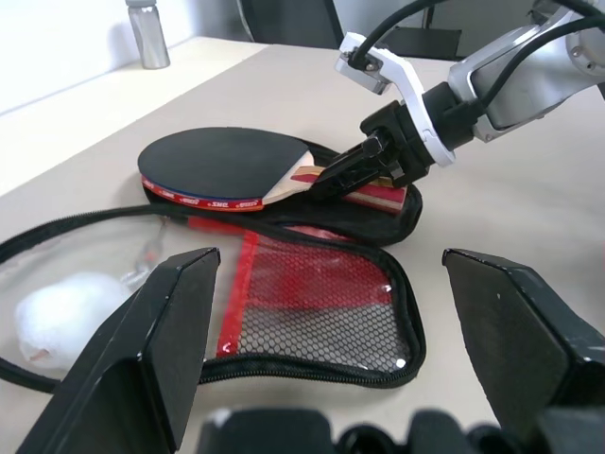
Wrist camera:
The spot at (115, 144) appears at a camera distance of 16.9 inches.
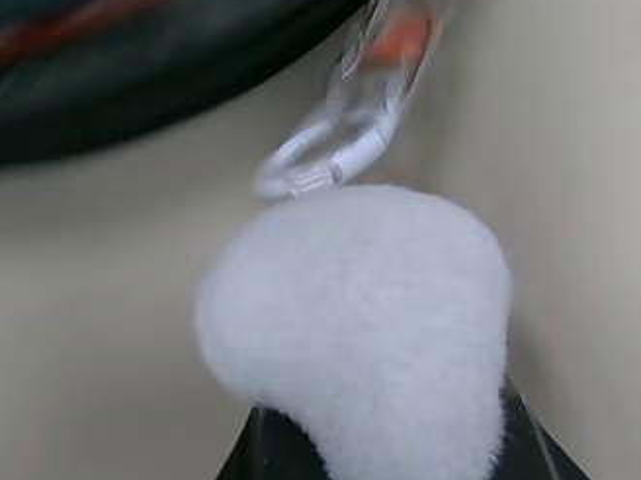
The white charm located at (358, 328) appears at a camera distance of 2.7 inches.
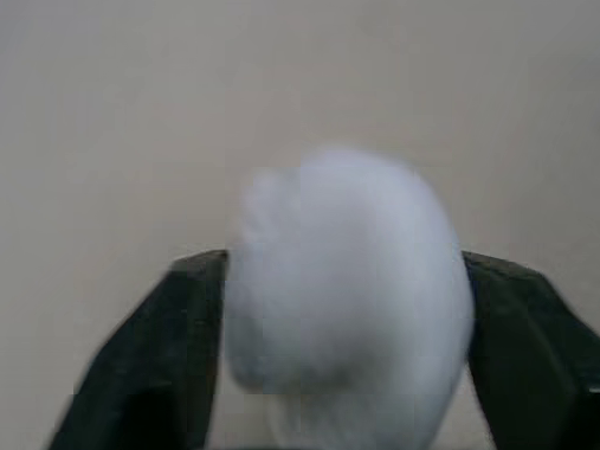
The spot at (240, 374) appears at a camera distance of 3.2 inches.
